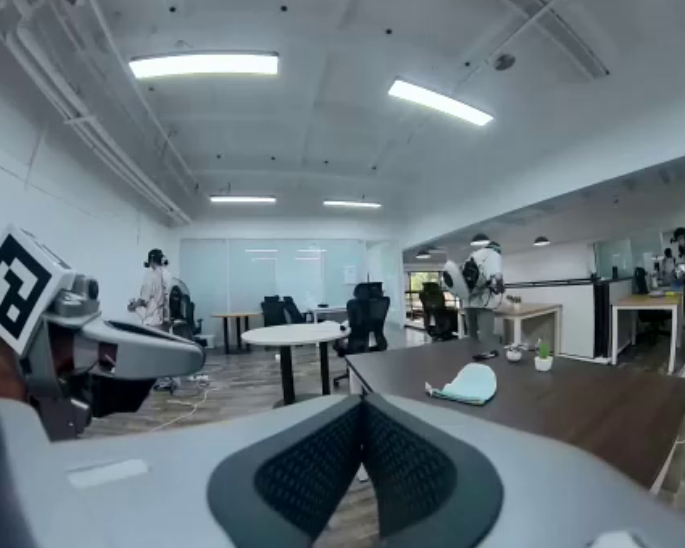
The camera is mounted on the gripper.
Which of the pouch at x=466, y=384 and point x=511, y=242 is at the greater distance from the camera? Tell me briefly.

Point x=511, y=242 is the more distant one.

How far does point x=363, y=374 lie from the point of view of this shot? Tell me briefly.

Approximately 0.91 m.

Distance from camera: which is greater, point x=276, y=158 or point x=527, y=390? Tell me briefly.

It's point x=276, y=158.

More than 1 m between the camera and point x=527, y=94? (Y/N)

Y

How far apart are the pouch at x=466, y=384 and point x=194, y=358 in real space, point to point? Tell me briefly.

About 0.75 m, straight-line.

Point x=184, y=171 — depth? Tell me briefly.

Roughly 4.12 m from the viewpoint.

camera to point x=194, y=358 distance pls
Tell me briefly.

The depth is 0.18 m.

